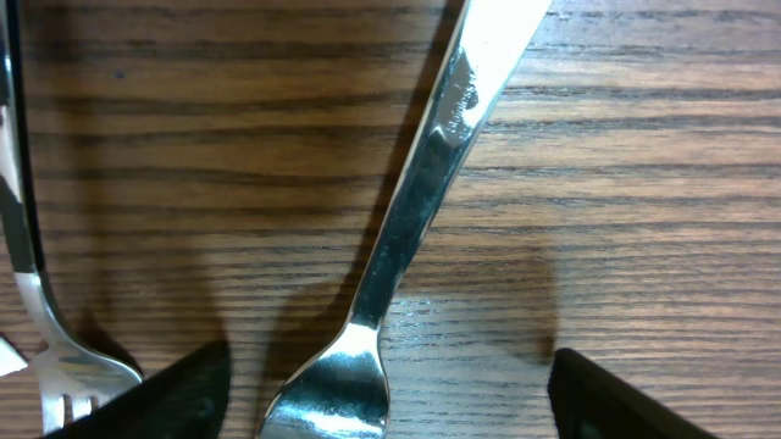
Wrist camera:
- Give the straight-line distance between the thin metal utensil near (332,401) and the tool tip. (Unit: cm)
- 1.8 cm
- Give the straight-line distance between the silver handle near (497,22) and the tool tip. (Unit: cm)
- 7.5 cm
